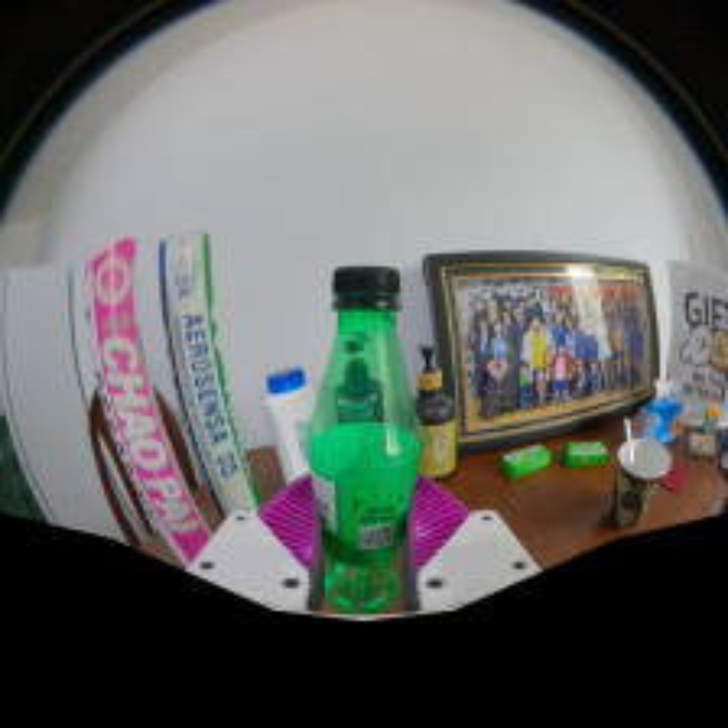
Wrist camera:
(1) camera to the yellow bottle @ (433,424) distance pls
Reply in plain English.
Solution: Looking through the camera, the yellow bottle @ (433,424) is about 39 cm away.
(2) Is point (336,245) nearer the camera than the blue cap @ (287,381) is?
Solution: no
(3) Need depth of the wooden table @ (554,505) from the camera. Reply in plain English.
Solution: The photo places the wooden table @ (554,505) at a depth of 28 cm.
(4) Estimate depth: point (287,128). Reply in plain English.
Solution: Point (287,128) is at a depth of 46 cm.
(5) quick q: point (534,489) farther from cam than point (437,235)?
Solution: no
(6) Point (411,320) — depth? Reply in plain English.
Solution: Point (411,320) lies at roughly 52 cm from the camera.
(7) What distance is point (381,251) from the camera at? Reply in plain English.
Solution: Measured from the camera, point (381,251) is 50 cm away.
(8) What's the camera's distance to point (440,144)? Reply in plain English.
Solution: In camera coordinates, point (440,144) has a depth of 45 cm.
